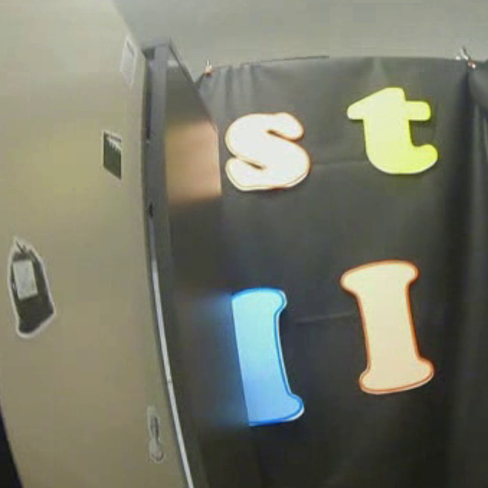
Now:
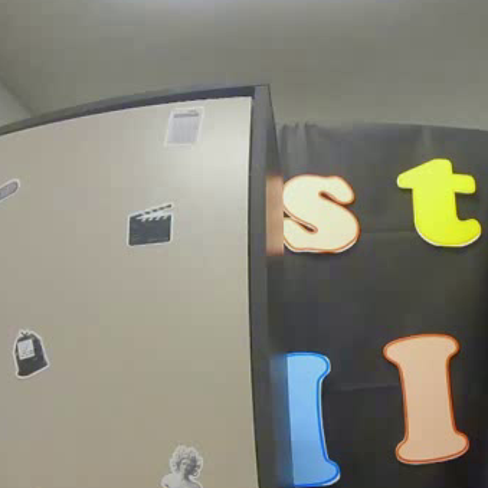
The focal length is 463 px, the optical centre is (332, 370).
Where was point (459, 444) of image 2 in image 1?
[425, 371]
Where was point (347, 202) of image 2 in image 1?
[296, 137]
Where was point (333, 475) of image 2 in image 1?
[296, 409]
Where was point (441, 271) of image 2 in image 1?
[397, 198]
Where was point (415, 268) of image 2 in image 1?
[370, 197]
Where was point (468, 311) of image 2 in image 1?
[427, 237]
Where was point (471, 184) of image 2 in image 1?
[426, 111]
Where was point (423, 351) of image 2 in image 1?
[382, 280]
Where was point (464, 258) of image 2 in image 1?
[421, 184]
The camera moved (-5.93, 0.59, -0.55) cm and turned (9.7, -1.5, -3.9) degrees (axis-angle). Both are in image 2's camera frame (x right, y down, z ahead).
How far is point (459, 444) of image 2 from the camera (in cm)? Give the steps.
In image 1: (425, 371)
Lens distortion: too large to triangulate
Depth by eye ≈ 96.4 cm
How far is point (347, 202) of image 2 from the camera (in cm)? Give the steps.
In image 1: (296, 137)
Lens distortion: too large to triangulate
Depth by eye ≈ 102.8 cm
